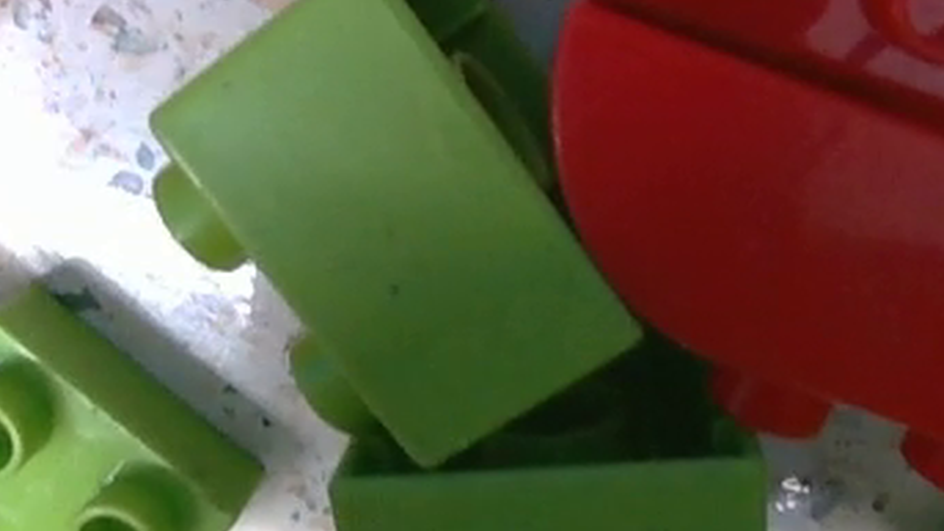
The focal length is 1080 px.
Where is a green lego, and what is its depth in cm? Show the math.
Location: (359, 152)
Edges: (270, 26), (533, 406)
Apparent size = sqrt((533 - 270)^2 + (406 - 26)^2) = 462 px
Physical size: about 3.1 cm
Depth = focal length * physical size / apparent size = 1080 * 3.1 / 462 = 7.2 cm
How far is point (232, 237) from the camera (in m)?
0.076
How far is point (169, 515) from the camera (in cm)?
10.6
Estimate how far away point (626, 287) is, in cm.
7.2
